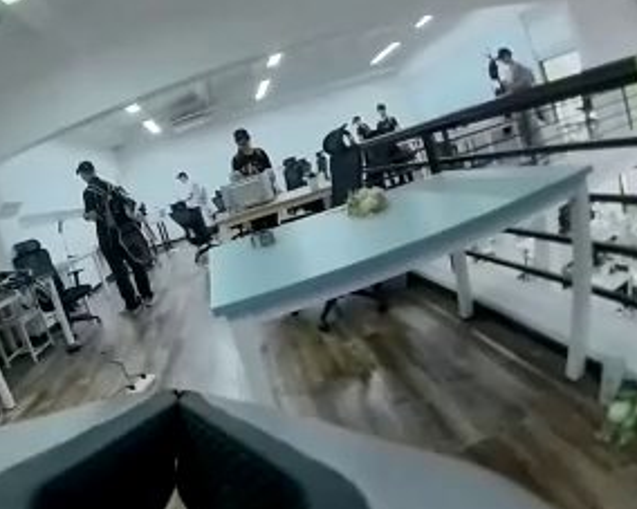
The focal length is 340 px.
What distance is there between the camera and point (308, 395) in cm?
153.3

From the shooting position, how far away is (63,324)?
2.492 metres

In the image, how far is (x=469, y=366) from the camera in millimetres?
1510

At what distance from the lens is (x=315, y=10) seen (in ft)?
9.893

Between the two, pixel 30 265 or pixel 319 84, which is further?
pixel 319 84

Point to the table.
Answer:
(277, 270)

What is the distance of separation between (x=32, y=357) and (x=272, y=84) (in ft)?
17.393

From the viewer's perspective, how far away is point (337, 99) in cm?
572.6

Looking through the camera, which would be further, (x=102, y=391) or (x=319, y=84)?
(x=319, y=84)

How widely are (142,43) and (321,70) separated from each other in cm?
356.7

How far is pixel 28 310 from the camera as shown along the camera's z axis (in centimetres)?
239.4

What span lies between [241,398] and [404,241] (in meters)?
1.193

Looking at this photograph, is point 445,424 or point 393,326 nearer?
point 445,424

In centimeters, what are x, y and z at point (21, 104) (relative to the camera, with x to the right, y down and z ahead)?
(-285.1, -156.7, 230.8)

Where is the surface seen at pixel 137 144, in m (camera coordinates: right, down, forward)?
(-2.976, -1.926, 5.049)

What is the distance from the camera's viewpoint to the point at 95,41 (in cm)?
243.8

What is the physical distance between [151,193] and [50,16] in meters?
3.527

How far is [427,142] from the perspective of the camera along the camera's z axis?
2.013m
